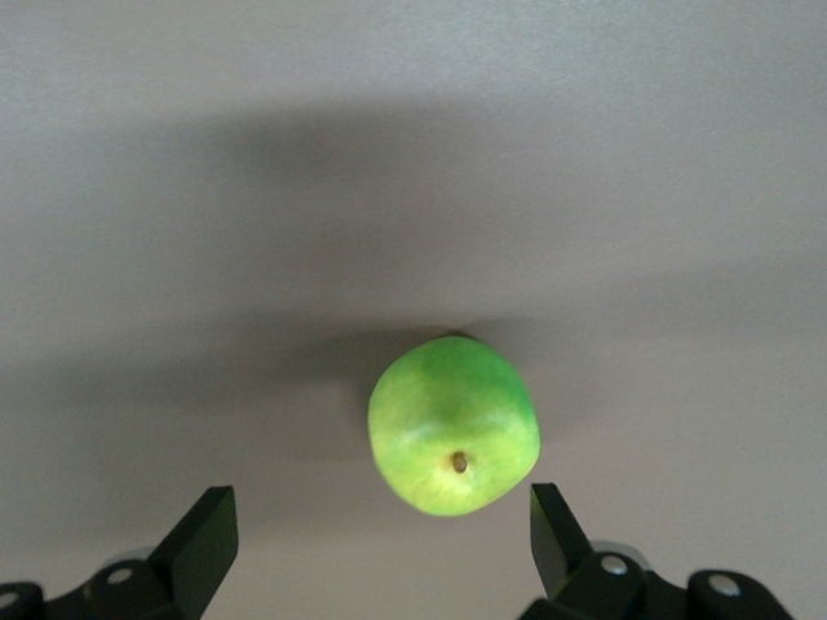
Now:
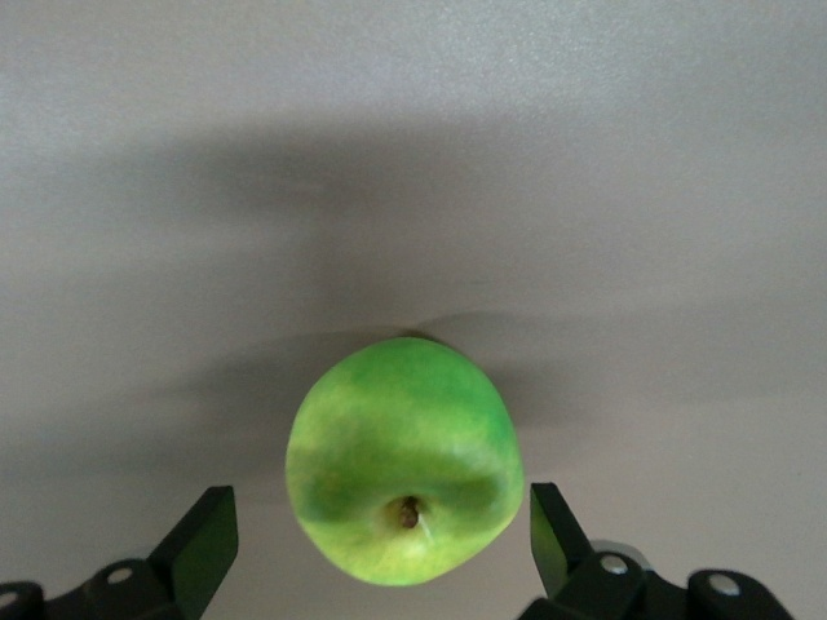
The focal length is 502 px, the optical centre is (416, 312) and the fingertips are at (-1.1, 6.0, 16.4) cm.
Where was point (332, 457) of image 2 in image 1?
[410, 422]
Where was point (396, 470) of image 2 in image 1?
[455, 431]
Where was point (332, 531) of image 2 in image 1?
[405, 474]
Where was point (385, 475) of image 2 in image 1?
[447, 435]
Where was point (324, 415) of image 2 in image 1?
[403, 392]
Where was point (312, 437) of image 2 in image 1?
[394, 407]
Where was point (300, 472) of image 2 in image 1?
[384, 431]
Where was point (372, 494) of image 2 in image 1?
[436, 448]
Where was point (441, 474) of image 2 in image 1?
[486, 435]
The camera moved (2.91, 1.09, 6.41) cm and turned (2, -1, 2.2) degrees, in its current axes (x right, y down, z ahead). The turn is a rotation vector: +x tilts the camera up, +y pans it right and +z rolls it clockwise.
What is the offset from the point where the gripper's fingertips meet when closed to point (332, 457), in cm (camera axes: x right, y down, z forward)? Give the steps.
Match in image 1: (410, 422)
Lens distortion: small
With the camera's turn undone = (410, 422) rotated by (-2, 1, -2.2) degrees = (423, 440)
Shift in x = 423 - 332 = 91 px
Pixels from centre = 423 - 416 = 7 px
Depth = (focal length · move right - pixels from centre · move ahead) / shift = (502 · 2.91 - 7 · 6.41) / 91 = (1460.82 - 44.87) / 91 = 1415.95 / 91 = 15.6 cm
Right of the camera = (x - centre x) · depth / focal length = (332 - 416) · 15.6 / 502 = -2.6 cm
Down from the camera = (y - centre y) · depth / focal length = (457 - 312) · 15.6 / 502 = 4.5 cm
Offset = (right, down, depth) - fingertips = (-2.6, 4.5, 15.6) - (-1.1, 6.0, 16.4) = (-1.5, -1.5, -0.8) cm
Between the fingers? maybe
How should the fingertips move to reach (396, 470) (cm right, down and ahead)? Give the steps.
Match in image 1: (455, 431)
Lens distortion: small
With the camera's turn undone = (455, 431) rotated by (-2, 1, -2.2) degrees = (469, 448)
Shift in x = 469 - 396 = 73 px
Pixels from centre = 469 - 416 = 53 px
Depth = (focal length · move right - pixels from centre · move ahead) / shift = (502 · 2.91 - 53 · 6.41) / 73 = (1460.82 - 339.73) / 73 = 1121.09 / 73 = 15.4 cm
Right of the camera = (x - centre x) · depth / focal length = (396 - 416) · 15.4 / 502 = -0.6 cm
Down from the camera = (y - centre y) · depth / focal length = (470 - 312) · 15.4 / 502 = 4.8 cm
Offset = (right, down, depth) - fingertips = (-0.6, 4.8, 15.4) - (-1.1, 6.0, 16.4) = (0.5, -1.2, -1.0) cm
Between the fingers? maybe
